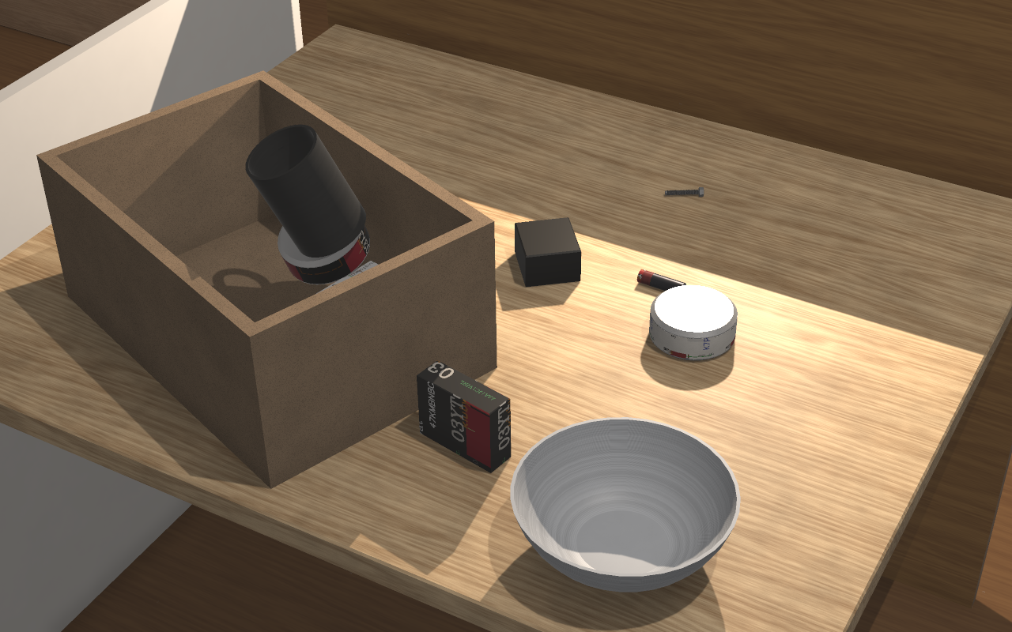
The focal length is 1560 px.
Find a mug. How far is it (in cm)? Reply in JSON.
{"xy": [306, 190], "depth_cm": 140.5}
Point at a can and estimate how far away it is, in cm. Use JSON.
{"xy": [692, 322], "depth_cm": 150.2}
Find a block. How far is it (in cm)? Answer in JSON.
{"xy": [547, 252], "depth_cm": 159.1}
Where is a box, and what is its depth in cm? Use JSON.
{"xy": [464, 415], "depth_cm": 136.9}
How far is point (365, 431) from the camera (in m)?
1.421
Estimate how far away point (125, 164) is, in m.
1.561
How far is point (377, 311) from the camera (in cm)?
135.7
